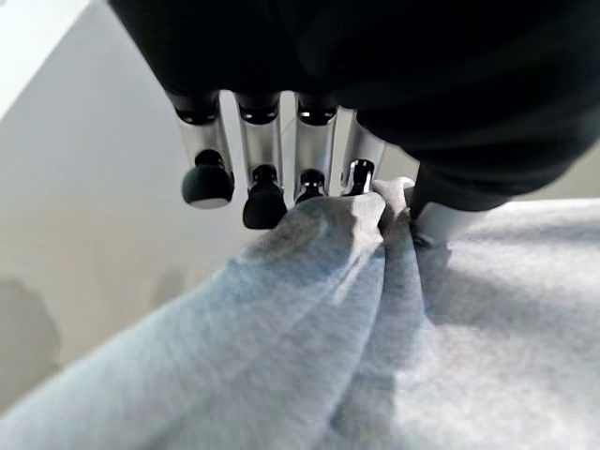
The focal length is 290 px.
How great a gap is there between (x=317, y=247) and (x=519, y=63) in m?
0.071

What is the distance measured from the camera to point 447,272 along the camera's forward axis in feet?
0.390

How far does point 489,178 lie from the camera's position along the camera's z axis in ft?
0.222

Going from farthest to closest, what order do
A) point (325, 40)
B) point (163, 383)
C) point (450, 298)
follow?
point (450, 298) → point (163, 383) → point (325, 40)

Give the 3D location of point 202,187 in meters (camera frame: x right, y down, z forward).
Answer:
(-0.039, -0.020, 0.110)

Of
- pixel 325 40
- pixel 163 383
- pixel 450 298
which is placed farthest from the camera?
pixel 450 298

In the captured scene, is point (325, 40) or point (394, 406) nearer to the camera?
point (325, 40)

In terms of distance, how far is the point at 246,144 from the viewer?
129mm

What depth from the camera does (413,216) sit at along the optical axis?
113 mm

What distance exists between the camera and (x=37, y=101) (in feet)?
0.562

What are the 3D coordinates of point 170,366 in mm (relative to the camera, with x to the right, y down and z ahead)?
(-39, 35, 83)

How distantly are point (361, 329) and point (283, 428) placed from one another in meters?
0.036

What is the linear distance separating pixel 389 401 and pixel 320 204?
0.069 metres

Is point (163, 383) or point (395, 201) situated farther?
point (395, 201)

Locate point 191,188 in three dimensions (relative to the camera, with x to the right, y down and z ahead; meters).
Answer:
(-0.043, -0.020, 0.111)

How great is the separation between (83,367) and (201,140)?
0.085 m

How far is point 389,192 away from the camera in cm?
12.9

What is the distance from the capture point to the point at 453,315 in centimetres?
11.0

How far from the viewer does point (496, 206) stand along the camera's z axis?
0.089 meters

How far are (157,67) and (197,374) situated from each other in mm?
80

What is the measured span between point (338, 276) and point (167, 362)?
58mm

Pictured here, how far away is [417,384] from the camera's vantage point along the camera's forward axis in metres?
0.094

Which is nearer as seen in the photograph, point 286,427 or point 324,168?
point 286,427
